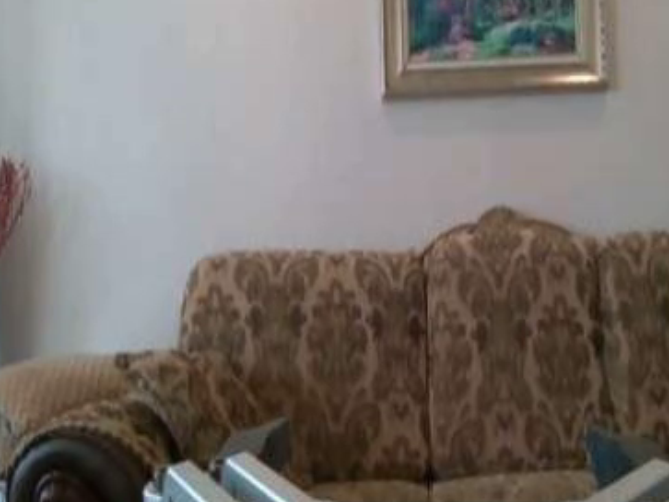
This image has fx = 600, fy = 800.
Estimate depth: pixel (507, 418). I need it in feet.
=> 5.5 feet
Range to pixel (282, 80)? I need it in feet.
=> 7.1 feet
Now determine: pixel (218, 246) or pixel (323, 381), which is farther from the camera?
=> Pixel (218, 246)
